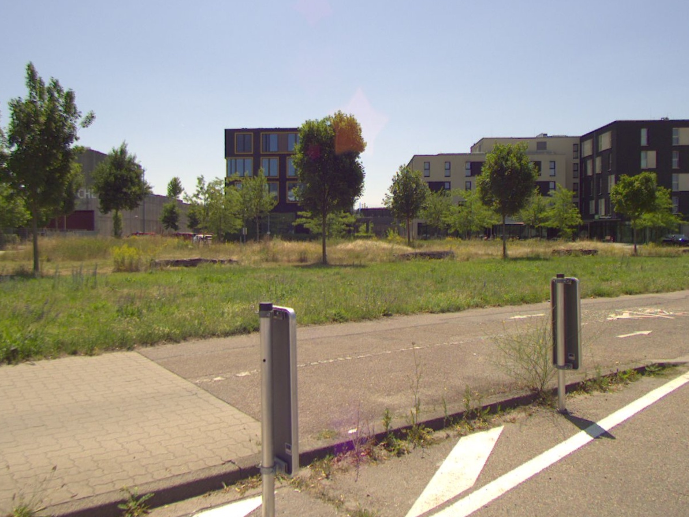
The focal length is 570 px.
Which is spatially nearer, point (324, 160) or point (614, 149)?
point (324, 160)

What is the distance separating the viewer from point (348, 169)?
26.0 meters

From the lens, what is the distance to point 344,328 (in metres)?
8.35

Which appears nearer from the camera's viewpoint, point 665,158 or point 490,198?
point 490,198

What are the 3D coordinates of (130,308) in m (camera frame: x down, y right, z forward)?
(0.84, -3.80, 9.96)

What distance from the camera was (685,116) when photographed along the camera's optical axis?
79.2 metres

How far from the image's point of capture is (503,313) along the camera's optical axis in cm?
1008

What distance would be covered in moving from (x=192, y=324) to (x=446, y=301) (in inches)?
186

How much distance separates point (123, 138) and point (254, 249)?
29.2 metres

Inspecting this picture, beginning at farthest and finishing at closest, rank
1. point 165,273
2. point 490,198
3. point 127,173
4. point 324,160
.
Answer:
point 127,173 > point 490,198 > point 324,160 > point 165,273

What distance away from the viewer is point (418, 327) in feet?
28.0

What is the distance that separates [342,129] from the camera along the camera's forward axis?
1039 inches

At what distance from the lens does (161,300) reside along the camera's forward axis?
1045cm

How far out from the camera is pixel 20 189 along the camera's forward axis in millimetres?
18602

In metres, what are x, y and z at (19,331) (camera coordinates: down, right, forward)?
(0.83, -3.84, 6.59)

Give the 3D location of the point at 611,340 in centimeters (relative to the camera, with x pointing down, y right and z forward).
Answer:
(104, 352, 788)

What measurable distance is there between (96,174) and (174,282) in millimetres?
39950

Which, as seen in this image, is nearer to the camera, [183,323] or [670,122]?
[183,323]

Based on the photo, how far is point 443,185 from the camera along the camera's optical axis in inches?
2972

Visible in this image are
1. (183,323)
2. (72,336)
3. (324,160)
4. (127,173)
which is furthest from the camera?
(127,173)

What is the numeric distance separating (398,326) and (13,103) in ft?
52.8

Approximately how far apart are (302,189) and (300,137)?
2401mm

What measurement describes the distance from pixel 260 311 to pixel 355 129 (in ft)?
64.1
